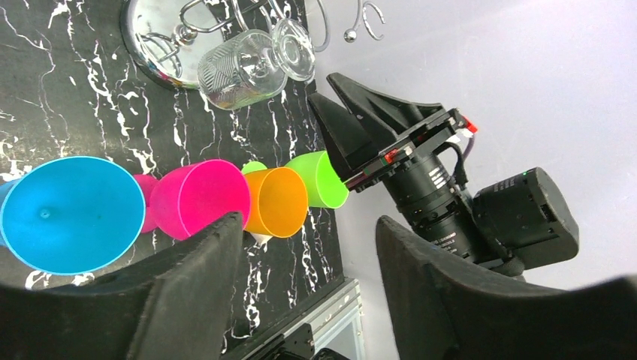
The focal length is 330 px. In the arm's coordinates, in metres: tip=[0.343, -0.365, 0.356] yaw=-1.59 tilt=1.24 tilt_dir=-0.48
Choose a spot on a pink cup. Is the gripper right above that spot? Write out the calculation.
Pink cup: pixel (202, 191)
Going straight down, the gripper lands at: (131, 222)
Offset right in the image: about 0.087 m
Offset up in the image: about 0.035 m
Image right, in the arm's axes = (cos(yaw), sin(yaw)) = (cos(-1.59), sin(-1.59)) = (-0.019, -1.000)
Image up, in the arm's axes = (-sin(yaw), cos(yaw)) = (1.000, -0.019)
Move = offset right * image right + offset up * image up = 0.087 * (-0.019, -1.000) + 0.035 * (1.000, -0.019) = (0.033, -0.088) m
Target = tip + move = (0.343, -0.365) + (0.033, -0.088) = (0.376, -0.453) m
Distance to move = sqrt(0.033^2 + (-0.088)^2) = 0.094 m
Lined up (within 0.02 m)? 0.094 >= 0.02, so no
